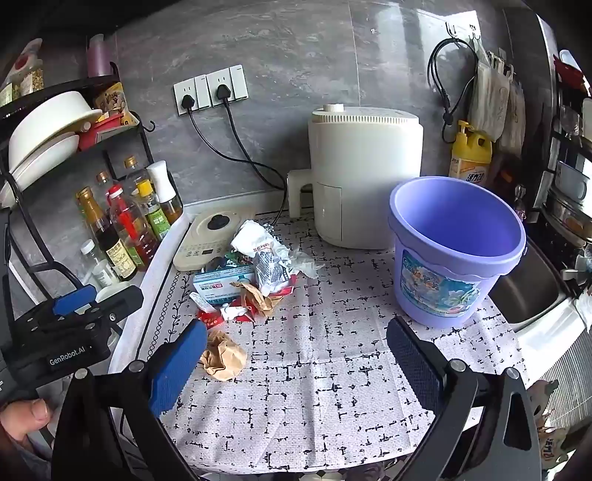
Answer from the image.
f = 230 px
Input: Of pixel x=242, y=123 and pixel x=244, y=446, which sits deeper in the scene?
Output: Pixel x=242, y=123
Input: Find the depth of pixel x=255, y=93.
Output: 42 centimetres
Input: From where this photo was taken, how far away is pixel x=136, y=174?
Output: 47 centimetres
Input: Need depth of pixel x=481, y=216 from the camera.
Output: 26 centimetres
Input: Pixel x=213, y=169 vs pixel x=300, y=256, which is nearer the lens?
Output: Pixel x=300, y=256
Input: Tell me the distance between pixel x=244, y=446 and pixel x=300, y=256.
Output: 32 centimetres
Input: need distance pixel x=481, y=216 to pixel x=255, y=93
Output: 52 centimetres
